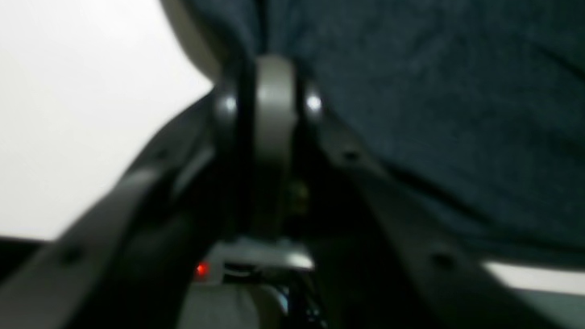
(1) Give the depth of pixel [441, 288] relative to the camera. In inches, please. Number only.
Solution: 2.3
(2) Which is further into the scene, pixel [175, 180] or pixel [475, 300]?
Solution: pixel [175, 180]
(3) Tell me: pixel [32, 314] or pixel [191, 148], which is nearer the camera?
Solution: pixel [32, 314]
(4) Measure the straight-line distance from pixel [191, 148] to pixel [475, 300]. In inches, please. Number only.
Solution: 2.1
